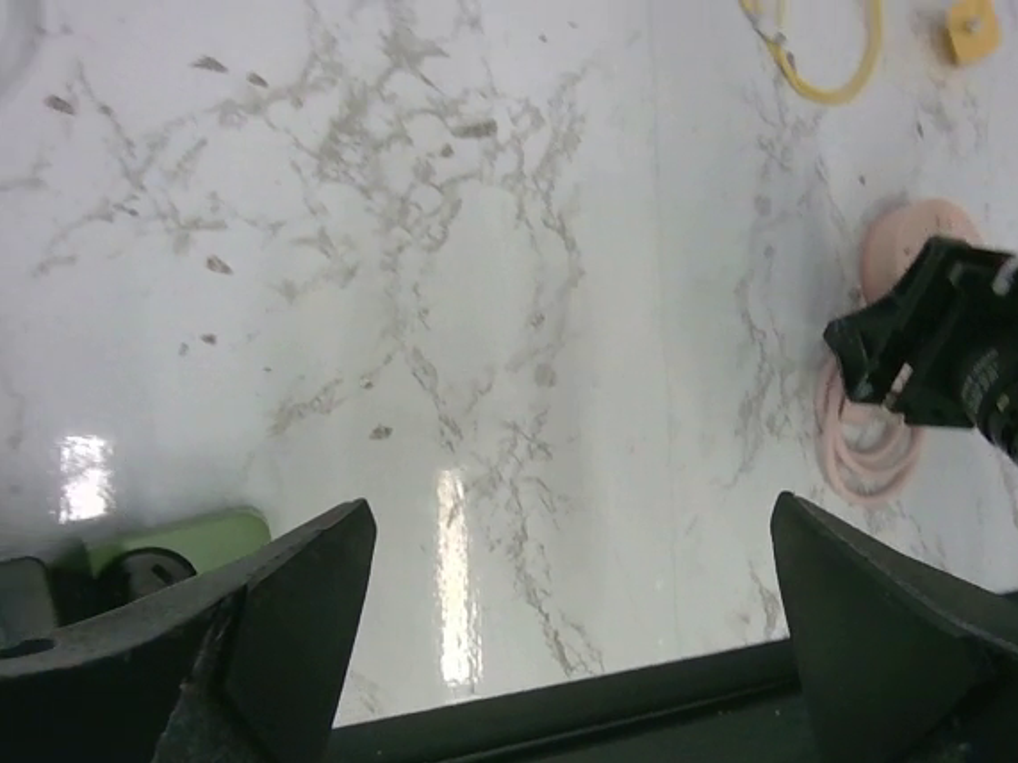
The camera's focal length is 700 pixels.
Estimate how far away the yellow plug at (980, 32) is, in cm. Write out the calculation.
Physical size ≈ 3.8 cm
Opposite edges: (947, 32), (999, 32)
Size in pixels = 999 - 947 = 52 px
Distance from the camera = focal length · physical size / size in pixels = 700 · 3.8 / 52 = 51.2 cm
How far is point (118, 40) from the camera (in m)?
0.298
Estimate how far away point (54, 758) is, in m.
0.061
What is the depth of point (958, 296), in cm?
34.2
